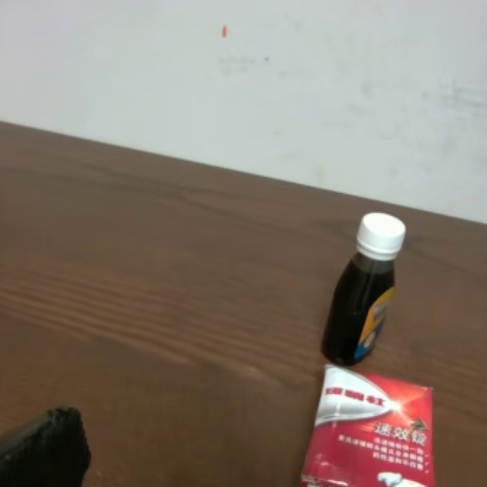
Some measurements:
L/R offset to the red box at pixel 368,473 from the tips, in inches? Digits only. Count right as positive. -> 1.4
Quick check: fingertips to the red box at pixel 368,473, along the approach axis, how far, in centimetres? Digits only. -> 9.5
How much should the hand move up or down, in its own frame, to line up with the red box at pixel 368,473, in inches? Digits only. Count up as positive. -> -5.0
